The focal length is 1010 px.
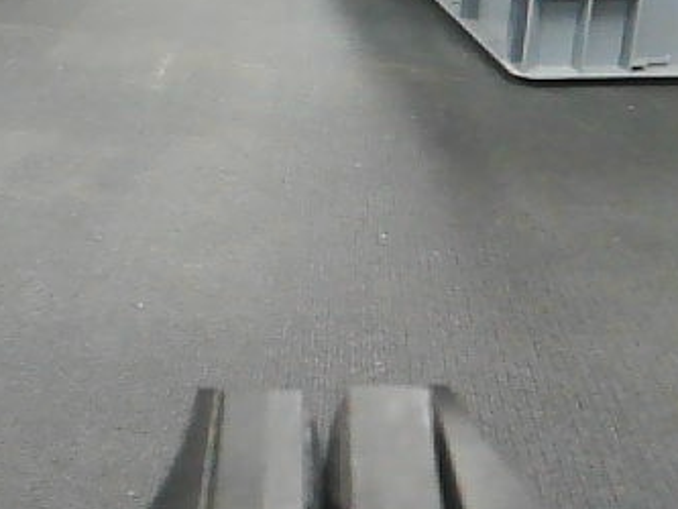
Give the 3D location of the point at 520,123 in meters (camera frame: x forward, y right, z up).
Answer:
(0.713, 0.129, 0.094)

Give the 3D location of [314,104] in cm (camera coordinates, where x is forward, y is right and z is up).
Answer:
(73.9, -1.8, 11.1)

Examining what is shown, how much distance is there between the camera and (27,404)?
1.310 ft

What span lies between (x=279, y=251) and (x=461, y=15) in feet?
1.541

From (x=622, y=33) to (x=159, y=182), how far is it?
0.384 m

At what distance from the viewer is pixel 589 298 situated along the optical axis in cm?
49.2

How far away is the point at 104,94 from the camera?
2.419ft

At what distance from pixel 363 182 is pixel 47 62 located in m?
0.334

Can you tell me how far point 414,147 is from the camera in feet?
2.188

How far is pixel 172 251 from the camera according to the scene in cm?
52.2

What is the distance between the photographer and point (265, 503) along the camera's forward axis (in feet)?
0.302

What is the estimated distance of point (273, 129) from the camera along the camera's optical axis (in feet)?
2.262

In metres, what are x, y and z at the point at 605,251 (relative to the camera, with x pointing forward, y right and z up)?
(0.537, 0.141, 0.002)

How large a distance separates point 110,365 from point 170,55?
1.519ft

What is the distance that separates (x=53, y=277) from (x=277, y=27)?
493 millimetres

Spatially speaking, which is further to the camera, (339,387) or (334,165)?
(334,165)

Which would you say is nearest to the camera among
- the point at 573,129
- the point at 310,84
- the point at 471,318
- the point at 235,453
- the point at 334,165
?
the point at 235,453

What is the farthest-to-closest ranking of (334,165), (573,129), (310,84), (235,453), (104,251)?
1. (310,84)
2. (573,129)
3. (334,165)
4. (104,251)
5. (235,453)

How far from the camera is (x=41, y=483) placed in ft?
1.176

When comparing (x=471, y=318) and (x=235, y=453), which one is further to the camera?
(x=471, y=318)

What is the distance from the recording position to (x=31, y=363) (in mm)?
424

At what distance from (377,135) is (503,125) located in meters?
0.094

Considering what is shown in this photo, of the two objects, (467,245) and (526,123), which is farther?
(526,123)
